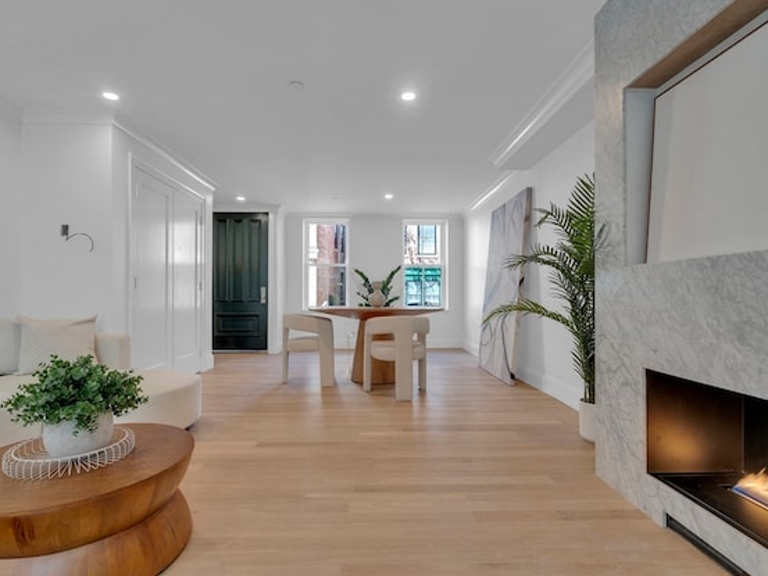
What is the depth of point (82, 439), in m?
1.40
